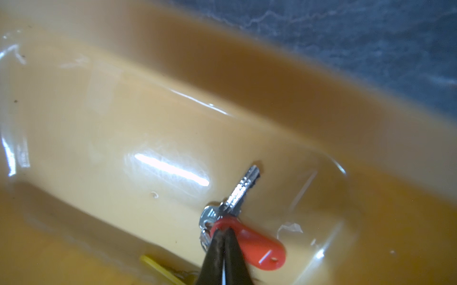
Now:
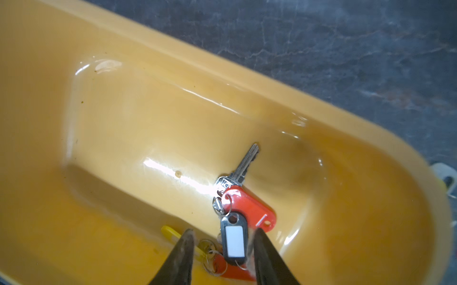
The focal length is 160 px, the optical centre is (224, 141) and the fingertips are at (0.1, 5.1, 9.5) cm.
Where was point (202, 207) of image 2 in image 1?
[189, 236]
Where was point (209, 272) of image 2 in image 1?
out of view
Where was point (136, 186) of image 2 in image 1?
[103, 208]
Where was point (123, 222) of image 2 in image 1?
[92, 251]
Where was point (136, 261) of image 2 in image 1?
out of view
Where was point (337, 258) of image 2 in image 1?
out of view
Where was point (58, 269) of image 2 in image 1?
out of view
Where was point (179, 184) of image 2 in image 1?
[156, 208]
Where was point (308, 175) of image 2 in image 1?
[336, 202]
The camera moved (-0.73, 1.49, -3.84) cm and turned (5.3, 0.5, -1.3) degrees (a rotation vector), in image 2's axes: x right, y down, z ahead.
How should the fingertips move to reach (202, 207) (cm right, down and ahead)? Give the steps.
Match in image 1: (189, 236)
Lens distortion: small
With the camera's turn undone = (189, 236) rotated by (-5.3, -0.5, 1.3) degrees = (183, 257)
Shift in y = 257 - 207 = 50 px
Pixels from centre = 257 - 141 = 116 px
Depth = (focal length * move down - pixels from centre * move ahead) / shift = (160 * 1.49 - 116 * (-3.84)) / 50 = (238.4 - (-445.44)) / 50 = 683.84 / 50 = 13.7 cm
Right of the camera ≈ -1.8 cm
Down from the camera ≈ 5.2 cm
From the fingertips = (right, down, depth) - fingertips = (-1.8, 5.2, 13.7) - (0.1, 5.1, 9.5) = (-1.9, 0.1, 4.2) cm
Between the fingers? no
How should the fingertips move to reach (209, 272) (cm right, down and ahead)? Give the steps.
Match in image 1: out of view, so can't triangulate
Depth by eye ≈ 14.5 cm
Right of the camera ≈ -1.3 cm
Down from the camera ≈ 11.1 cm
From the fingertips = (right, down, depth) - fingertips = (-1.3, 11.1, 14.5) - (0.1, 5.1, 9.5) = (-1.4, 6.0, 5.0) cm
Between the fingers? no
